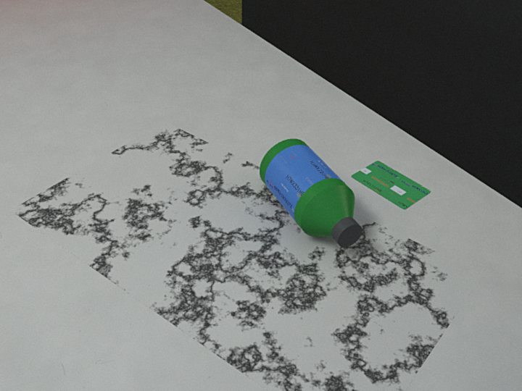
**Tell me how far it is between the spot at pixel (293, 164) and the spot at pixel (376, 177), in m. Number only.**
0.144

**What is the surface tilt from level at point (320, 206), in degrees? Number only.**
52

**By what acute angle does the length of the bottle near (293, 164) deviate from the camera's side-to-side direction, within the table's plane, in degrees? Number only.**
63

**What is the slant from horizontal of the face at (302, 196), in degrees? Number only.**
51

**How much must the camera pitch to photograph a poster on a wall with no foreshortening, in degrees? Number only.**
39

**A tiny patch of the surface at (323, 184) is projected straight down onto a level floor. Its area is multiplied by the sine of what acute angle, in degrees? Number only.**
83

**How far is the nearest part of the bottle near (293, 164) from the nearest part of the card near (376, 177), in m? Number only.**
0.058

